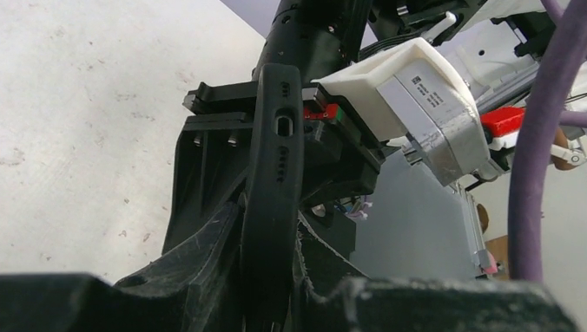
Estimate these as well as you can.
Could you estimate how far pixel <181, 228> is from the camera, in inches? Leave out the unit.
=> 8.3
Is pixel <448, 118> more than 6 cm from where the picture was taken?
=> yes
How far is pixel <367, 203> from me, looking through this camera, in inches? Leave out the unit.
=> 27.1
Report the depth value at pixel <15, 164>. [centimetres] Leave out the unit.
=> 33.6
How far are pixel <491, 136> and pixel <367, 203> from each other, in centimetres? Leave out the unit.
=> 53.0
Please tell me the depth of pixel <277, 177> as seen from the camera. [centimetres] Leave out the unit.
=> 9.6
